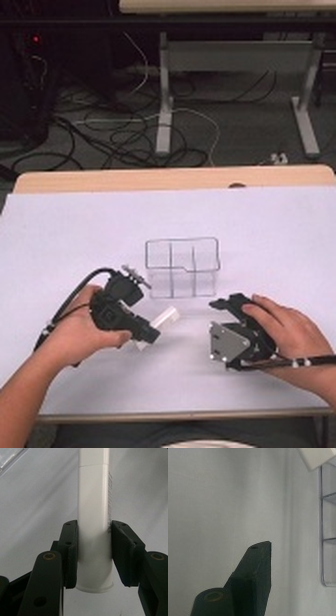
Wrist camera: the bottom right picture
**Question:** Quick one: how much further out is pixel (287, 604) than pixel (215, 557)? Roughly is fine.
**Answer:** Approximately 24 mm.

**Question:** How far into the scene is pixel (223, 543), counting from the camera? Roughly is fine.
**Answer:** 144 mm from the camera.

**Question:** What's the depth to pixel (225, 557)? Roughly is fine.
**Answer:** Somewhere near 143 mm.

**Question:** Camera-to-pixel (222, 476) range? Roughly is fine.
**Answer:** Its depth is about 151 mm.

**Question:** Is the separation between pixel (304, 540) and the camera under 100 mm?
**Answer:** Nope.

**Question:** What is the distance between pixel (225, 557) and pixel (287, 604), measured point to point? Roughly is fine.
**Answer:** Best guess: 62 mm.

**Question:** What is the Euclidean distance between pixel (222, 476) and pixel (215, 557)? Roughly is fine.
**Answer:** It's about 53 mm.

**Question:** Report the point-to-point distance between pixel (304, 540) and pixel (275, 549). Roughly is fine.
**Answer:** 34 mm or so.

